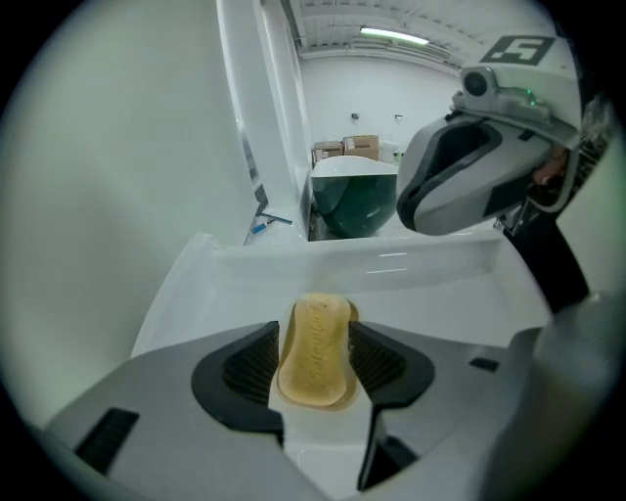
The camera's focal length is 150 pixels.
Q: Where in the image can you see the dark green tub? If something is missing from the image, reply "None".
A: (354, 201)
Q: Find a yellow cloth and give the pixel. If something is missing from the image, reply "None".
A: None
